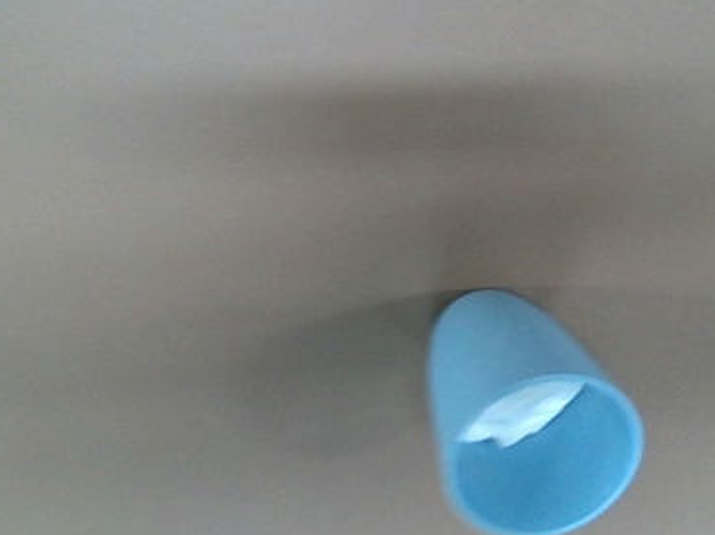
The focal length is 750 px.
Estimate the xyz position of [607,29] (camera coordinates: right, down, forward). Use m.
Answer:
(0.107, -0.101, 0.320)

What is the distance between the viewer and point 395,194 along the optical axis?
1.123ft

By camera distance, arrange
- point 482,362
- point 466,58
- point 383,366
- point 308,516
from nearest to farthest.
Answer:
point 482,362, point 466,58, point 383,366, point 308,516

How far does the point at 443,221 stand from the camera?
34.9 centimetres

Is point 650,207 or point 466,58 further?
point 650,207

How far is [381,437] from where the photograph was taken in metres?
0.394

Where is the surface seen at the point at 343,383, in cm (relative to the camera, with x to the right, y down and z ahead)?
(-0.7, 5.9, 38.0)

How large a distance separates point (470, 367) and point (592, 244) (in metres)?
0.103

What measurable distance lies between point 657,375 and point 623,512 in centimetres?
9.4

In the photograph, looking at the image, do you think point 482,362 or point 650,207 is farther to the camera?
point 650,207

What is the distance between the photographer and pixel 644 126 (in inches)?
13.26

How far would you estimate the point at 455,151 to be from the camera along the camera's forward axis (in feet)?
1.104

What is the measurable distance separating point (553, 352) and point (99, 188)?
0.206 meters

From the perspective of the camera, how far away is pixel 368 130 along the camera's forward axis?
1.086 ft

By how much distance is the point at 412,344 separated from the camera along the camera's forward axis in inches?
14.68

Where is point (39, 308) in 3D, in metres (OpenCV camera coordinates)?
(-0.148, 0.019, 0.354)

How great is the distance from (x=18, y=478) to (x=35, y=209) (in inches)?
5.89

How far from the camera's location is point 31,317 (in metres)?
0.355

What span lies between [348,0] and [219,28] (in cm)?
5.4

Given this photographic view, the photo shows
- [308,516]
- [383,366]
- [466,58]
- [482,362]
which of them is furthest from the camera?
[308,516]

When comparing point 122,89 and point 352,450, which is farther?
point 352,450

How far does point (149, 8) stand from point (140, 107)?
4.0 cm

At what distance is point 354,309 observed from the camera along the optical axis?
14.32 inches
